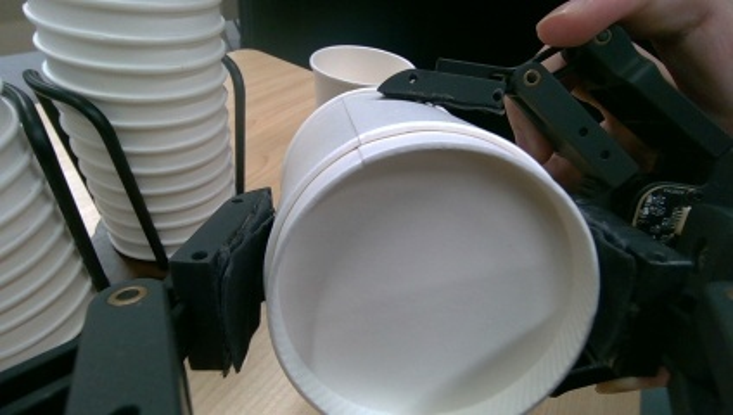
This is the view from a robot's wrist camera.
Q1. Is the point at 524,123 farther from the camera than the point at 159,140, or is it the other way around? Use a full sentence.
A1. For the point at 524,123 versus the point at 159,140, the deeper object is the point at 159,140.

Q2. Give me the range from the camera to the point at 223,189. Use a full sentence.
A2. The distance from the camera to the point at 223,189 is 25.1 centimeters.

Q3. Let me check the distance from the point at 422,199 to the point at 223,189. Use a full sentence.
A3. As the crow flies, the point at 422,199 to the point at 223,189 is 20.9 centimeters.

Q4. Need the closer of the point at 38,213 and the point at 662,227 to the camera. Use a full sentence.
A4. Of the point at 38,213 and the point at 662,227, the lower depth value goes to the point at 662,227.

